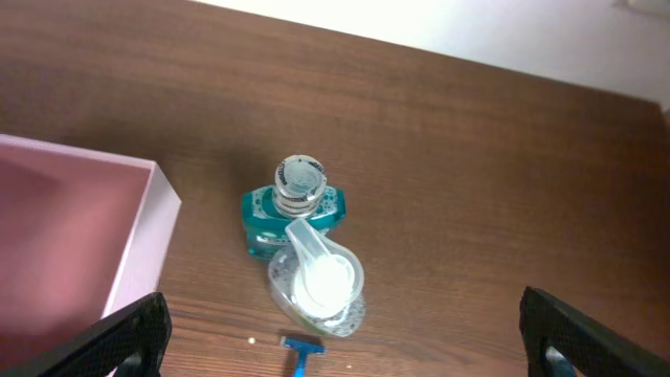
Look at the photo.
Question: How far across, left or right, is the soap box at pixel (89,200) from the jaws? Roughly is fine.
Answer: Left by 247 millimeters.

Question: would 140 millimeters of forward travel leave the gripper short of the bottle at pixel (315,271)
Return a boolean.
Answer: False

Question: Tell me the along-axis distance from the gripper's tips to the soap box at pixel (89,200). Roughly is fine.
Answer: 231 millimeters.

Question: how much to nudge the hand left or right for the bottle at pixel (315,271)
Roughly is fine.
Answer: Left by 10 millimeters.

